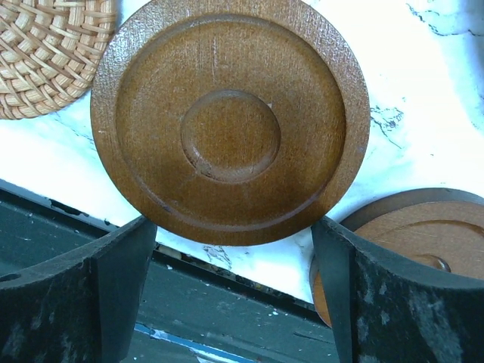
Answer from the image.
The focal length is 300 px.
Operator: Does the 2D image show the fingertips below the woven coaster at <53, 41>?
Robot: yes
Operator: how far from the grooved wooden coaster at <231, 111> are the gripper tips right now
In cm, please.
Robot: around 5.7 cm
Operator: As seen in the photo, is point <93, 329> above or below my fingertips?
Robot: below
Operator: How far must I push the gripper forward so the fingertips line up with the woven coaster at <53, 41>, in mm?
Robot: around 26 mm
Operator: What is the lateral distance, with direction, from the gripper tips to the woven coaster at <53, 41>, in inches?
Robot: left by 2.5 in
